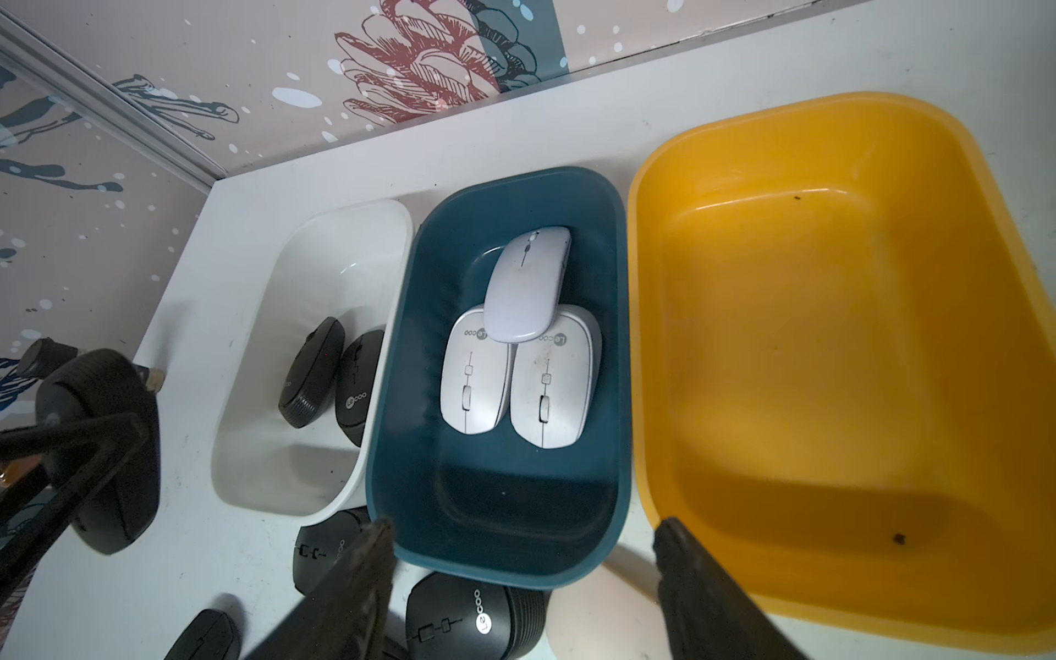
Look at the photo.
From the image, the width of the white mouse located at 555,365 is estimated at 5.9 cm.
